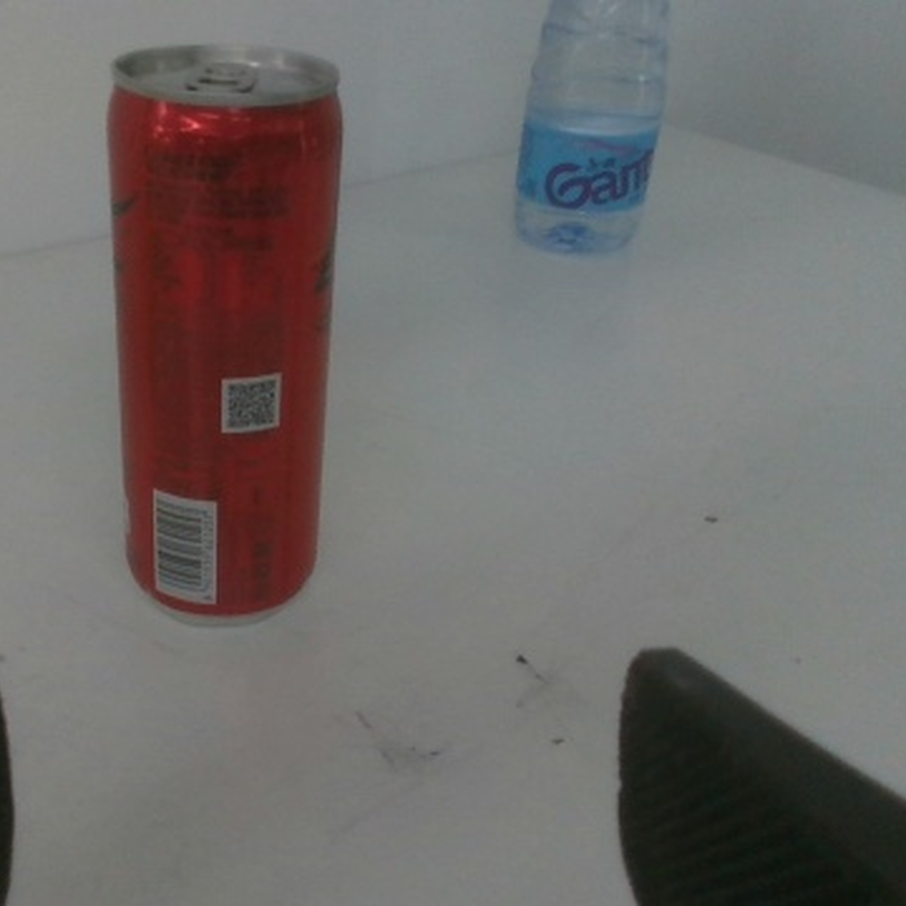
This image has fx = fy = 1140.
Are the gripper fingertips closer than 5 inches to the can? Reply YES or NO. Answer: NO.
